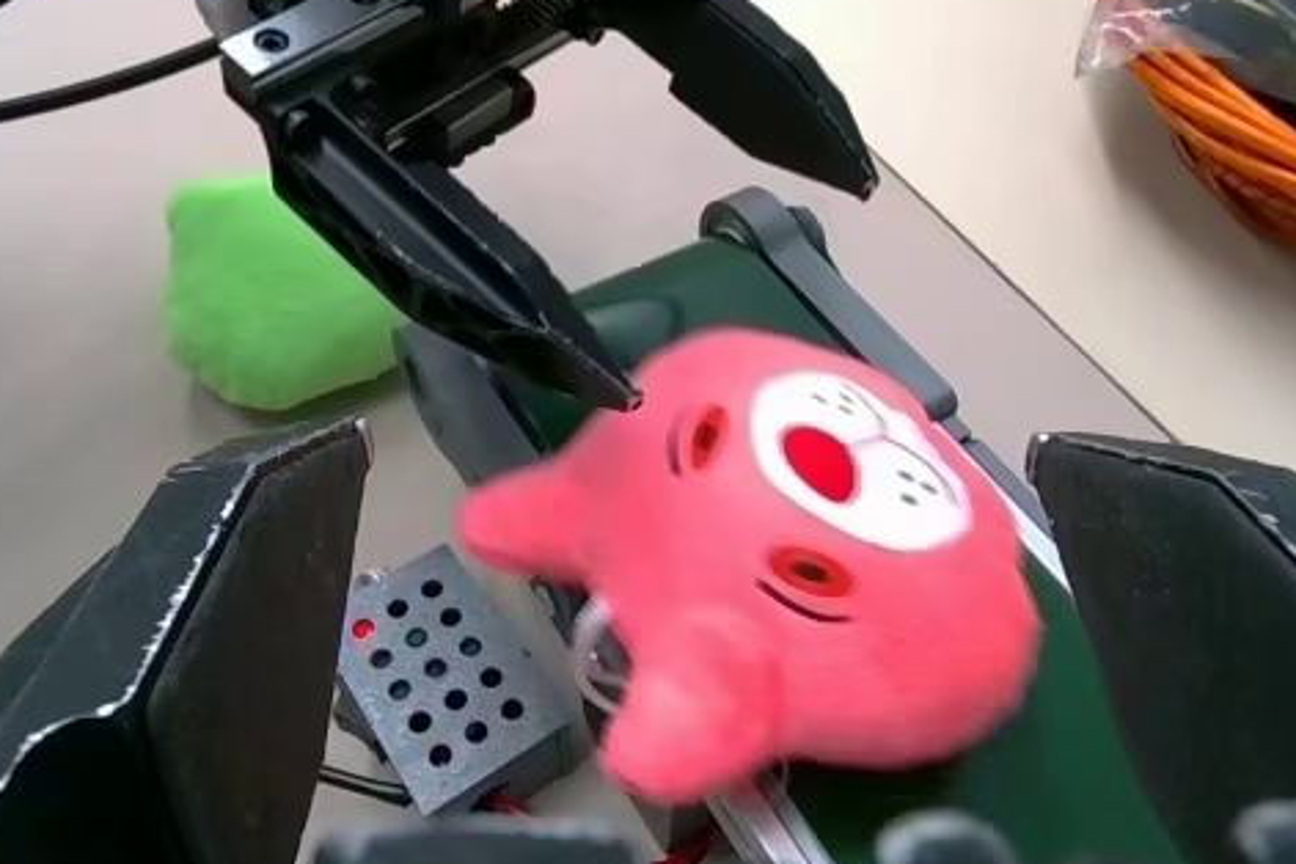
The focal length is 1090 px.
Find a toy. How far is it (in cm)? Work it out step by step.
Location: (796, 551)
Edges: (641, 372), (889, 766)
Span in the image = √((889 − 641)² + (766 − 372)²) = 466 px
Real span ≈ 9.1 cm
Distance = focal length × real span / span in the image = 1090 × 9.1 / 466 = 21.3 cm
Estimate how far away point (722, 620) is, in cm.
19.1
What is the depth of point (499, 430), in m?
0.270
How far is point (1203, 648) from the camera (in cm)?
7.5
